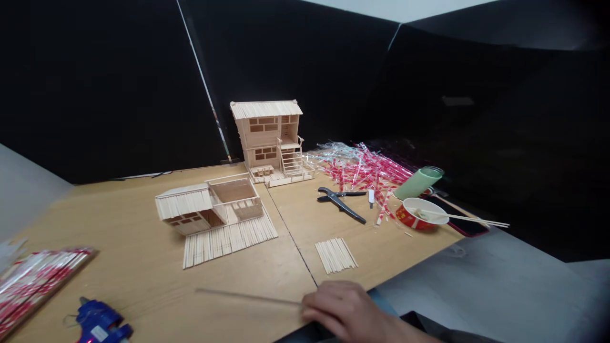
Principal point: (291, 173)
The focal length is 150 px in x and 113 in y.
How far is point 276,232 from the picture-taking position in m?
0.40

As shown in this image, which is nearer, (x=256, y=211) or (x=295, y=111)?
(x=256, y=211)

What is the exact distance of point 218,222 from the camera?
1.361 feet

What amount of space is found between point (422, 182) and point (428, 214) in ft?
0.39

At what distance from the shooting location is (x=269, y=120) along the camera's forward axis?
0.47 metres

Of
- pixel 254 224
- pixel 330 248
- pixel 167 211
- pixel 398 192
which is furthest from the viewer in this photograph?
pixel 398 192

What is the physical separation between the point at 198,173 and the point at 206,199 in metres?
0.34

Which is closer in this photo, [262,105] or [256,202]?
[256,202]

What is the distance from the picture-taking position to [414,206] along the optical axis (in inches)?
17.03

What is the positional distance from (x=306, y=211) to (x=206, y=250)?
28.1cm

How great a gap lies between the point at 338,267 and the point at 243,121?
1.798ft

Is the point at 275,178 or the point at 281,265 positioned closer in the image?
the point at 281,265

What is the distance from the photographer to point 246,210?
39.7cm

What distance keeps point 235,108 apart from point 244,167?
1.045 feet

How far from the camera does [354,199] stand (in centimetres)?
51.2

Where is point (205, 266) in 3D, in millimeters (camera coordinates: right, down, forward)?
(-187, 268, 327)

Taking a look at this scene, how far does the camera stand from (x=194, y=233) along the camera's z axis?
387 millimetres

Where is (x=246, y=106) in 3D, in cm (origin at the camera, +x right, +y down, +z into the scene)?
(-12.9, -25.8, 44.0)

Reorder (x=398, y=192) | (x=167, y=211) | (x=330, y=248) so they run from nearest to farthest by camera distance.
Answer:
(x=167, y=211) < (x=330, y=248) < (x=398, y=192)

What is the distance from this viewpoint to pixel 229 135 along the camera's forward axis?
57.2 centimetres

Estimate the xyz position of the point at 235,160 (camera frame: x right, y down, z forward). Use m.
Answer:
(-0.248, -0.077, 0.672)

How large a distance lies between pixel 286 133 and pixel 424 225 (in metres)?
0.60

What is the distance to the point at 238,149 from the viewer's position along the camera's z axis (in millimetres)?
619
